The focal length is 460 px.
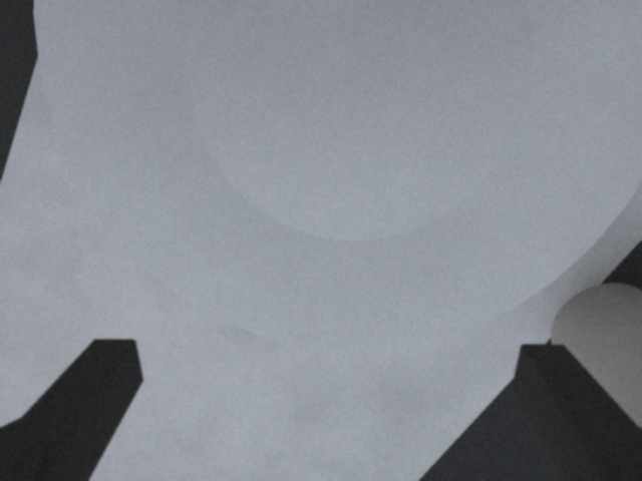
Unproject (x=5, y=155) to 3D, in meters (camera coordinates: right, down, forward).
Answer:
(-0.146, -0.039, 0.211)

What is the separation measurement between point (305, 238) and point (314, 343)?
0.05 metres

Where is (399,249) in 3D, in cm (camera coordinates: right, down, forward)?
(3.8, 0.4, 21.9)

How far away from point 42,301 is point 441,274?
0.679 feet

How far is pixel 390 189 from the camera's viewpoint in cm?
20.9

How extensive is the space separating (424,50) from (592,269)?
0.14 m

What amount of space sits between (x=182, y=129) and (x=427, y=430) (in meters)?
0.22

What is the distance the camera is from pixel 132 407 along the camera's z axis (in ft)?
0.88

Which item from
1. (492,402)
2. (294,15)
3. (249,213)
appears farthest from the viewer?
(492,402)

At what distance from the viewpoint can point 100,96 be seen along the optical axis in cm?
18.5

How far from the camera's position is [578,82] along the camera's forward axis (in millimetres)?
185

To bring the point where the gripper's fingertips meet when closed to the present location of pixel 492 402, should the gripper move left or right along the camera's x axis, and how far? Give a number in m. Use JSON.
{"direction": "right", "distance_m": 0.098}

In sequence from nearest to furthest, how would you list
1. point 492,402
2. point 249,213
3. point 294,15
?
point 294,15 < point 249,213 < point 492,402

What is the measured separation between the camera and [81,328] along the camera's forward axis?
247 mm

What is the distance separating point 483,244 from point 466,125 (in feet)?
0.18

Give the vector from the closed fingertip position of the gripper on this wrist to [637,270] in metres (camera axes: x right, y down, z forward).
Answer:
(0.158, -0.010, 0.135)

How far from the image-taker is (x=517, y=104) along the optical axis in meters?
0.19

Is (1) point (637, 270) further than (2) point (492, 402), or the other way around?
(2) point (492, 402)

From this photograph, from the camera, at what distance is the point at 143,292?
237 mm

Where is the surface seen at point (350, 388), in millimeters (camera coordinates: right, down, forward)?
(17, 84, 260)

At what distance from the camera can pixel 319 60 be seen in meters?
0.19

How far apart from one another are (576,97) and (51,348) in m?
0.29

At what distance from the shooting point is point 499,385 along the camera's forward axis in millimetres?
257

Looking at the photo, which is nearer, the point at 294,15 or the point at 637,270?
the point at 294,15

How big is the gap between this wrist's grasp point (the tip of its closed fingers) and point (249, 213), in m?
0.13
